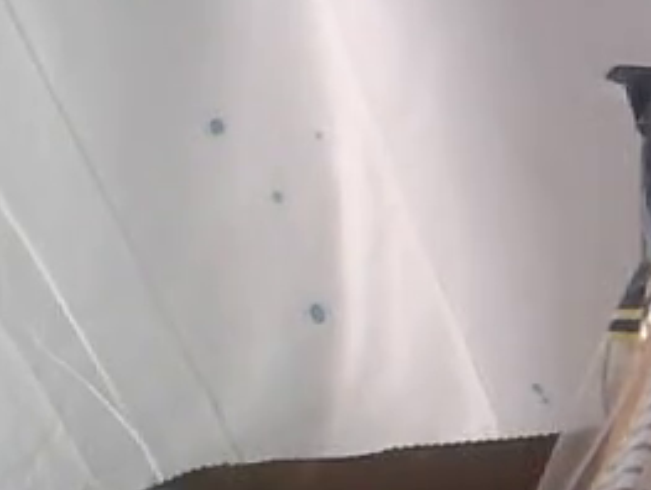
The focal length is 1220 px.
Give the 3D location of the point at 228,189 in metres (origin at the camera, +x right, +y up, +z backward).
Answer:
(-0.045, 0.026, -0.584)

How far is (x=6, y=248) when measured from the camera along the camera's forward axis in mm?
646

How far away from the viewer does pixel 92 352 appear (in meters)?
0.660

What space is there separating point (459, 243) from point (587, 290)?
6.2 cm

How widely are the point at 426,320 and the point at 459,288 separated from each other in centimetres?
2.6

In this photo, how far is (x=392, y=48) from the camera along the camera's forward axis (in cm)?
52.1

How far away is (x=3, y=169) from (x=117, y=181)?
0.061 m

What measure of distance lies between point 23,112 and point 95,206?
0.056m

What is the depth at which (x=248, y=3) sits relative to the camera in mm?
535

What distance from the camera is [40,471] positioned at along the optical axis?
713mm

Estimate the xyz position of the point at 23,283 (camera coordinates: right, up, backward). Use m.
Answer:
(-0.157, -0.020, -0.654)

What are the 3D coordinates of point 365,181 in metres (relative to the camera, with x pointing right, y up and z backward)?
(0.018, 0.029, -0.556)

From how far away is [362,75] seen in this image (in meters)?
0.531

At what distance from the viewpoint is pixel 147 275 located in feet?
2.051

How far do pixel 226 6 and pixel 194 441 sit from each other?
9.72 inches

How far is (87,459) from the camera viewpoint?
0.697 metres

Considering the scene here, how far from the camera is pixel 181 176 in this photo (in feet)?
1.937

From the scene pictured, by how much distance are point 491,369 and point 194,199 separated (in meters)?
0.165
